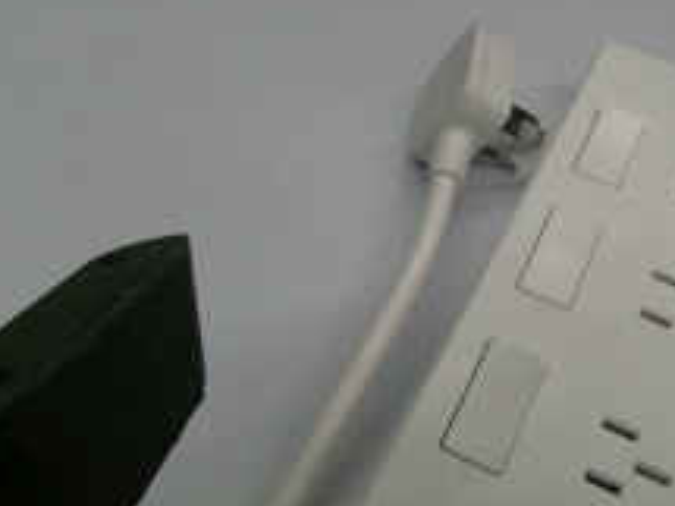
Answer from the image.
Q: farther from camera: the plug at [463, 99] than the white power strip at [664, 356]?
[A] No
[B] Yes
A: B
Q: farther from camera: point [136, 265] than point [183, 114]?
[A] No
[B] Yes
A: A
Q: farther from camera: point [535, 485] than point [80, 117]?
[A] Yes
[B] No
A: B
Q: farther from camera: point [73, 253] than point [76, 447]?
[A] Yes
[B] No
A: A
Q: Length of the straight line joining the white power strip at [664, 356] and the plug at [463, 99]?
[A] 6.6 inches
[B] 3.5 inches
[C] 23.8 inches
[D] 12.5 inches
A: B
